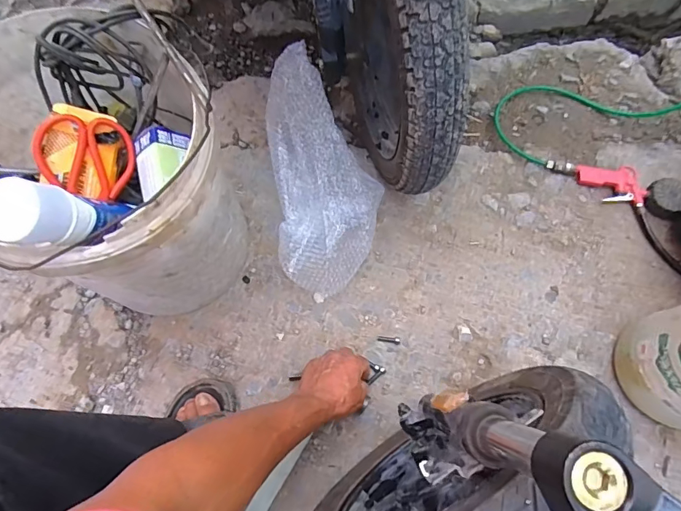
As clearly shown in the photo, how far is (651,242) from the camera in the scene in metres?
0.791

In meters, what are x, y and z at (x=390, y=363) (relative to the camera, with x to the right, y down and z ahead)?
(0.084, 0.179, 0.707)

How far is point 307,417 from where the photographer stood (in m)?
0.482

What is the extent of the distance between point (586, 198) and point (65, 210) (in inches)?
33.47

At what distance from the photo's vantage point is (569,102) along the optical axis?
0.924 metres

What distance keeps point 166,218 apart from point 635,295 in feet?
2.536

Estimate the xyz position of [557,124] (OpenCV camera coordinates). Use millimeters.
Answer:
(464, -280, 908)

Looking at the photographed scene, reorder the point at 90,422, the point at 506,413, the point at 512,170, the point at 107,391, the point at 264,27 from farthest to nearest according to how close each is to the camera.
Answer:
the point at 264,27 > the point at 512,170 > the point at 107,391 > the point at 90,422 > the point at 506,413

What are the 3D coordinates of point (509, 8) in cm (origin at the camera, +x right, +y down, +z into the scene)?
(42.3, -61.8, 106.5)

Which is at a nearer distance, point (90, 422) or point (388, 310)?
point (90, 422)

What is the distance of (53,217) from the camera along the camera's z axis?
0.396 metres

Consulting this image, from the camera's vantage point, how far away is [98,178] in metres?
0.531

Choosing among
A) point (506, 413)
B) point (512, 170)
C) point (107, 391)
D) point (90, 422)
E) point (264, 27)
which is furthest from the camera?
point (264, 27)

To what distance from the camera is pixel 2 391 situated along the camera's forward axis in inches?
27.58

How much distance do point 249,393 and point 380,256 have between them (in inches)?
12.79

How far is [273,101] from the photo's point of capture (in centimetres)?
73.5

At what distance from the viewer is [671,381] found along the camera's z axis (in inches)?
22.74

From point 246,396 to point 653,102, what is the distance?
1031 millimetres

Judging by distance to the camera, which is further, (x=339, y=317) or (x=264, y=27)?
(x=264, y=27)

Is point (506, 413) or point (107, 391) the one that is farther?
point (107, 391)

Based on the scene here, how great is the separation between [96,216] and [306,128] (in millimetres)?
353

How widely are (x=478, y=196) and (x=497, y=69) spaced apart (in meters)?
0.347

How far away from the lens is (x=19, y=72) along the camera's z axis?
543 mm
